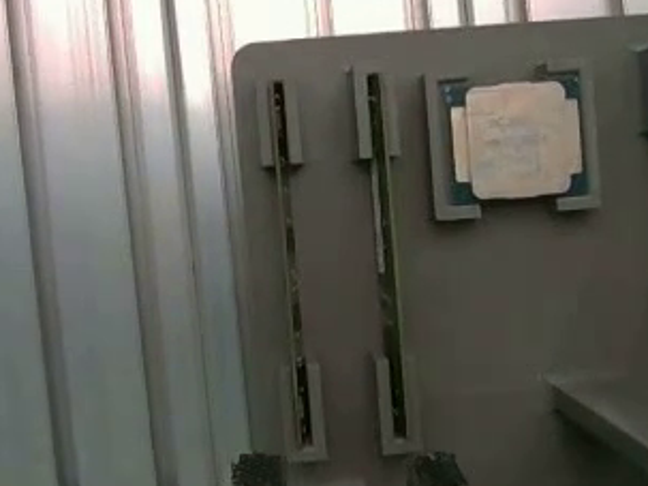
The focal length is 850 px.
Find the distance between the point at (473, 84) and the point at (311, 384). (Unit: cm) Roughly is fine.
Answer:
13
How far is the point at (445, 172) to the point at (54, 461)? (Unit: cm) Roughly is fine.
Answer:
19
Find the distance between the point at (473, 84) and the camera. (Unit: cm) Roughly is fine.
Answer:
32
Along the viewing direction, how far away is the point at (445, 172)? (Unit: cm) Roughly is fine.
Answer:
32
